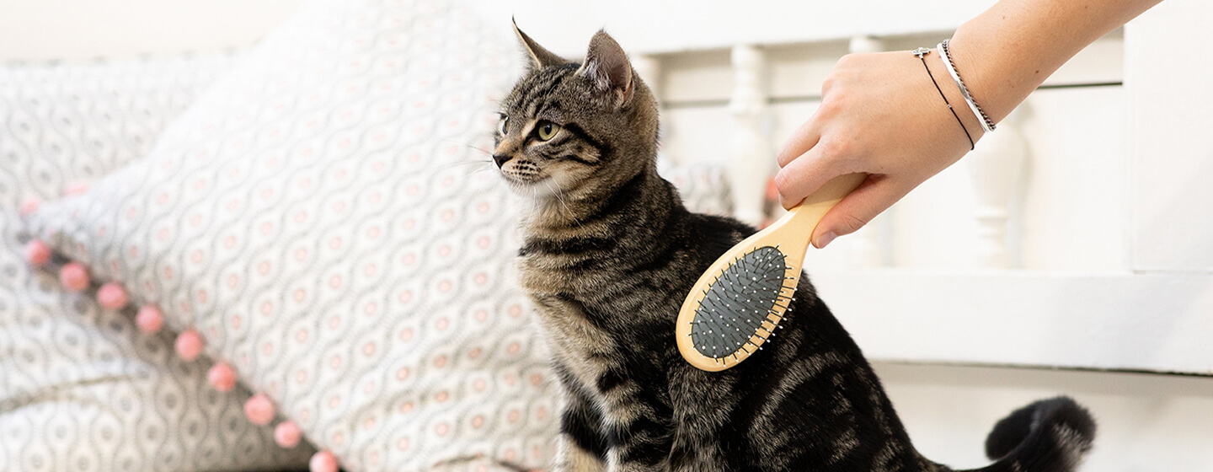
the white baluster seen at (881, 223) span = 186mm
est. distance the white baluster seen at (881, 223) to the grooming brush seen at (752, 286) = 397mm
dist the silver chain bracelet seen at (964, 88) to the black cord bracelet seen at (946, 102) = 11mm
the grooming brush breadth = 44mm
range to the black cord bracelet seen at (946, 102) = 553mm
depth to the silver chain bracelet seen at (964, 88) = 552mm
